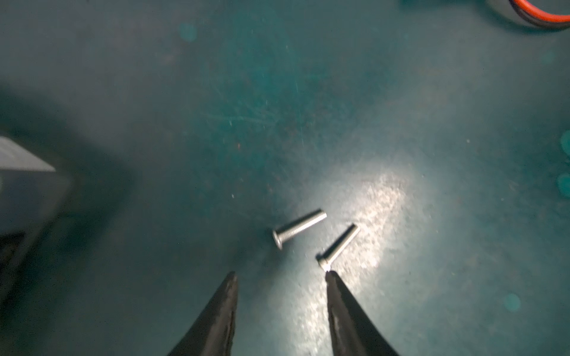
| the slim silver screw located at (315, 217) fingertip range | 5.1 cm |
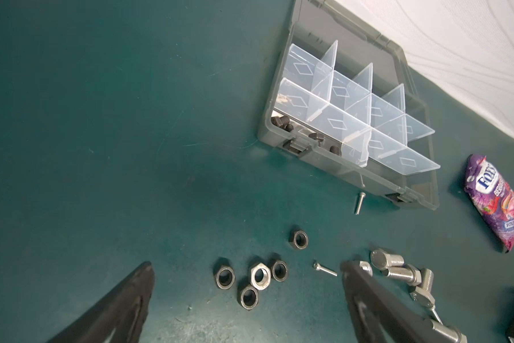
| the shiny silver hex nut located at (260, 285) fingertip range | 14.1 cm |
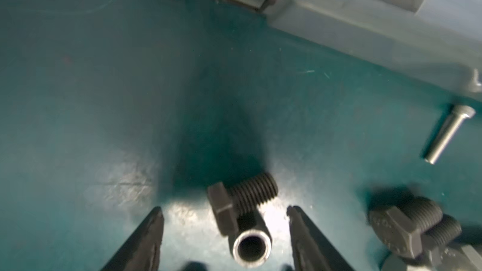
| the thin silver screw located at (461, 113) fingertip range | 14.9 cm |
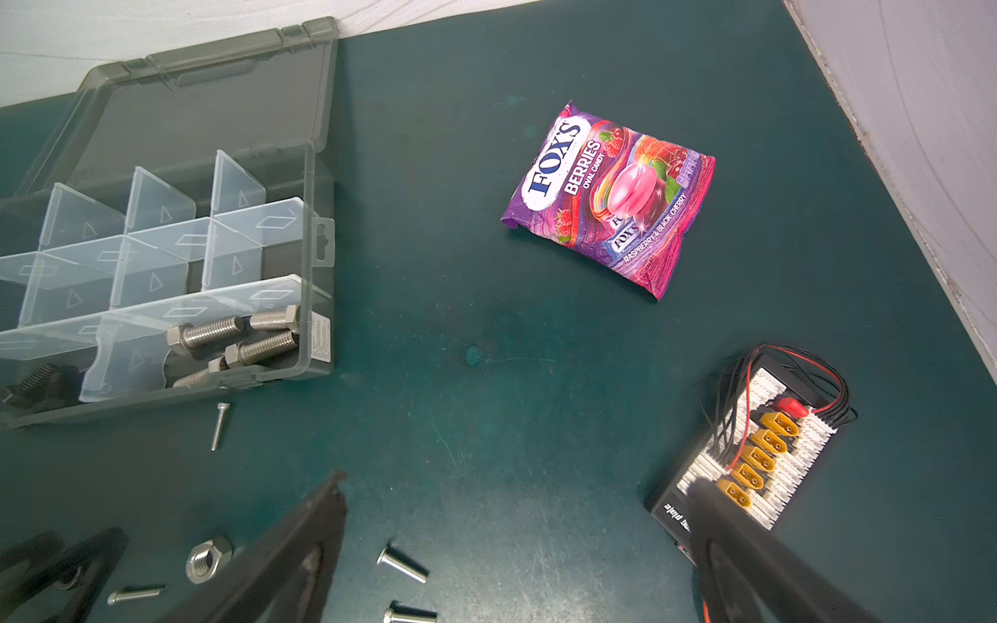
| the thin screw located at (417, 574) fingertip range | 21.4 cm |
